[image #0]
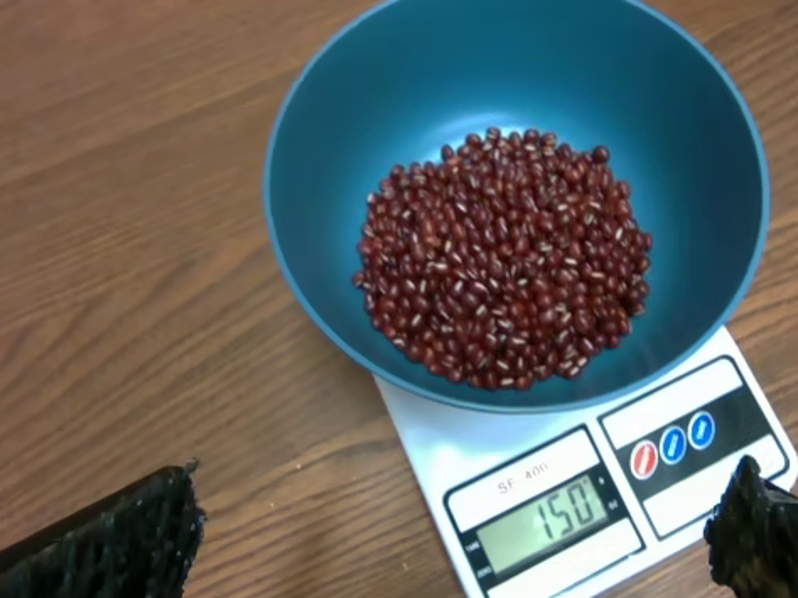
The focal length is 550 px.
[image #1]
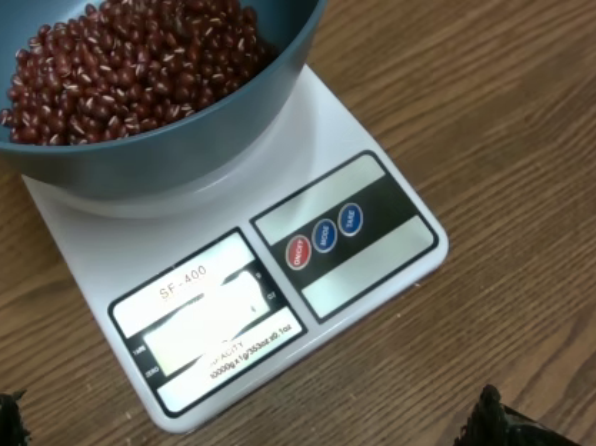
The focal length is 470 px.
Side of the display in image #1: left.
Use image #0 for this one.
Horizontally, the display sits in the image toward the right.
